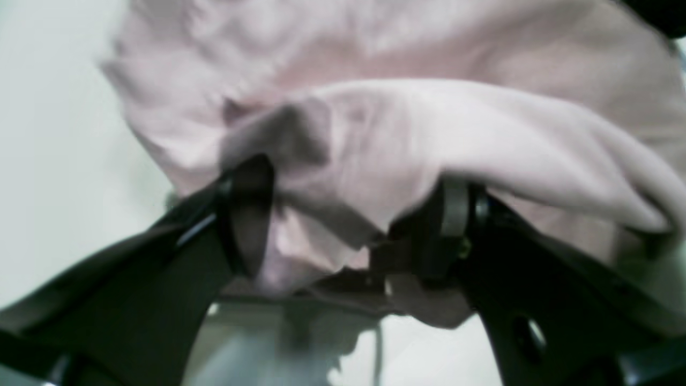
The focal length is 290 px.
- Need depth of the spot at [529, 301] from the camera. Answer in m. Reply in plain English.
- Relative to the camera, the spot at [529, 301] sits at a depth of 0.065 meters.
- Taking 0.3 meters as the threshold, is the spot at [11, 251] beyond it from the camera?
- no
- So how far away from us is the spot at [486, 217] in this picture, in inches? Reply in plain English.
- The range from the camera to the spot at [486, 217] is 3.1 inches.
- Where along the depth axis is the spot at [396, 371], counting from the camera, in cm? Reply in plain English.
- The depth of the spot at [396, 371] is 15.0 centimeters.
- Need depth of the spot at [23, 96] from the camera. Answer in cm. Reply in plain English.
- The spot at [23, 96] is at a depth of 15.1 centimeters.
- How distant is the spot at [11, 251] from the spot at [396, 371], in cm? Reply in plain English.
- The straight-line distance between the spot at [396, 371] and the spot at [11, 251] is 21.7 centimeters.
